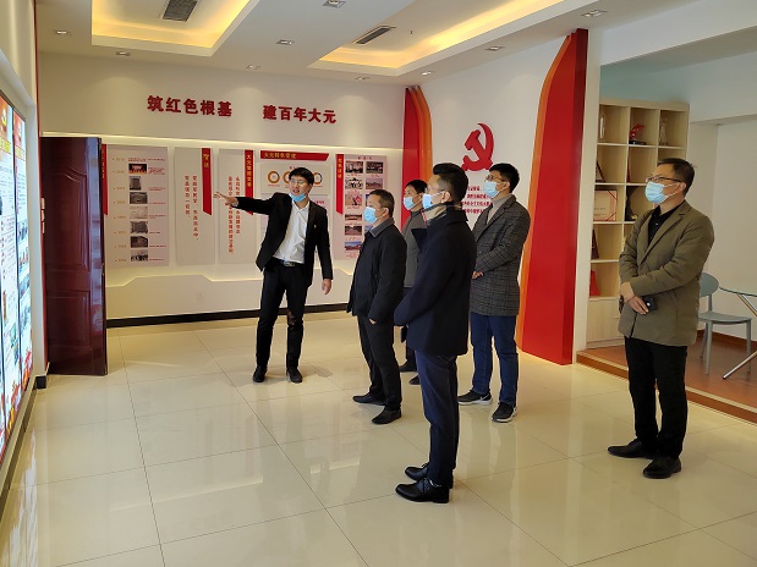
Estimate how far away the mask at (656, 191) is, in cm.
325.0
